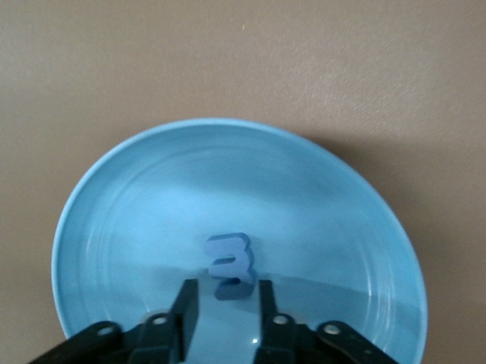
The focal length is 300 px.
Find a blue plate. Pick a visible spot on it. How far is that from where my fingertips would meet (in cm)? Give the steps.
Where the fingertips would meet: at (226, 296), depth ≈ 16.4 cm
Blue plate: at (153, 197), depth ≈ 16.0 cm
Ahead = object depth − fingertip depth = 16.0 − 16.4 = -0.4 cm
Right of the fingertips ≈ -4.0 cm
Down from the fingertips ≈ -5.6 cm
Straight-line distance = √(ahead² + right² + down²) = √((-0.4)² + (-4.0)² + (-5.6)²) = 6.9 cm
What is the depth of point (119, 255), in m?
0.169
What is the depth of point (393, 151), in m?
0.140
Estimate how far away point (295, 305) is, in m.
0.162
